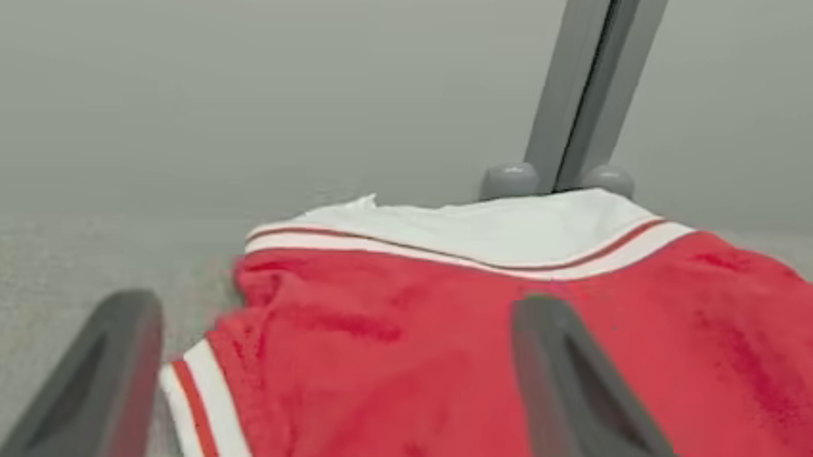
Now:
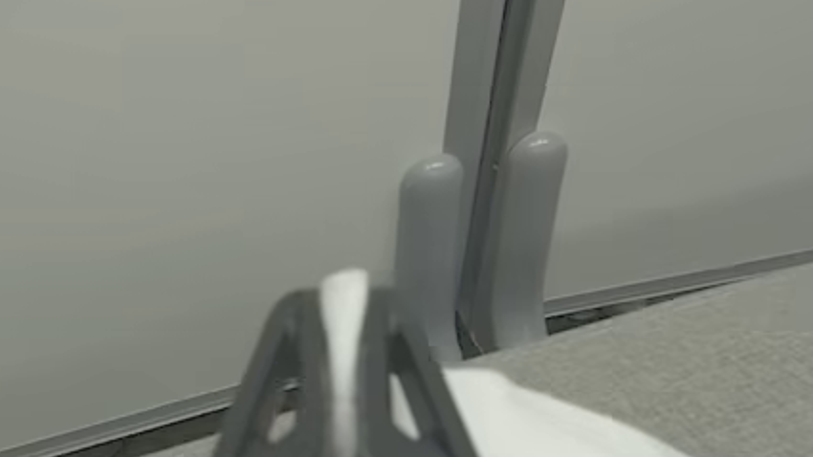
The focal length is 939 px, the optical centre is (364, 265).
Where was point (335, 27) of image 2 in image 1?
[391, 2]
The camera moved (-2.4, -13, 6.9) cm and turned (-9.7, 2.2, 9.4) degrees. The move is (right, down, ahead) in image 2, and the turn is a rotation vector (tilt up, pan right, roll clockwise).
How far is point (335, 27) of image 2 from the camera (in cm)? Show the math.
Match in image 1: (391, 2)
Lens distortion: small
With the camera's turn undone = (391, 2) rotated by (9.7, -2.2, -9.4) degrees = (296, -177)
Shift in y = -177 − 27 = -204 px
Pixels from centre = -177 − 265 = -442 px
Depth = (focal length × move down − pixels from centre × move ahead) ÷ shift = (939 × (-13) − (-442) × 6.9) ÷ (-204) = (-12207 − (-3049.8)) ÷ (-204) = -9157.2 ÷ (-204) = 44.9 cm
